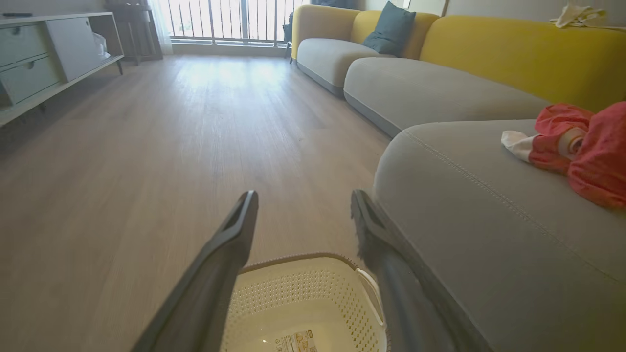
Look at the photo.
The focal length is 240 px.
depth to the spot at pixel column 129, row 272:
59 cm
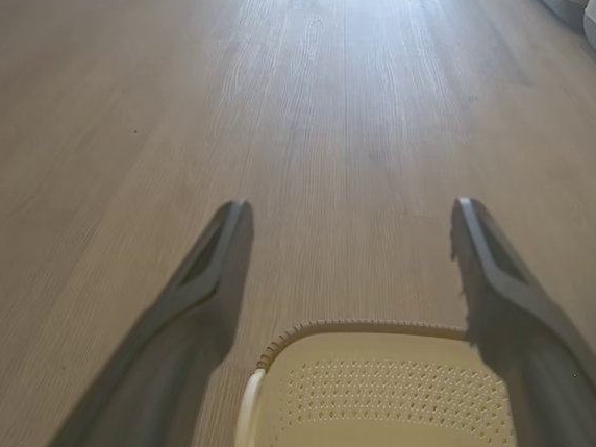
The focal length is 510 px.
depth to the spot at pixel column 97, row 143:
94 cm
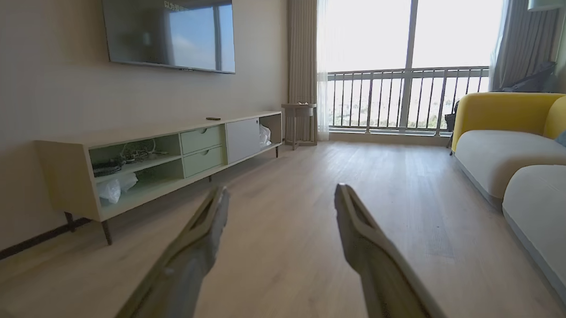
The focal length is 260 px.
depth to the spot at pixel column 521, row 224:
109 cm
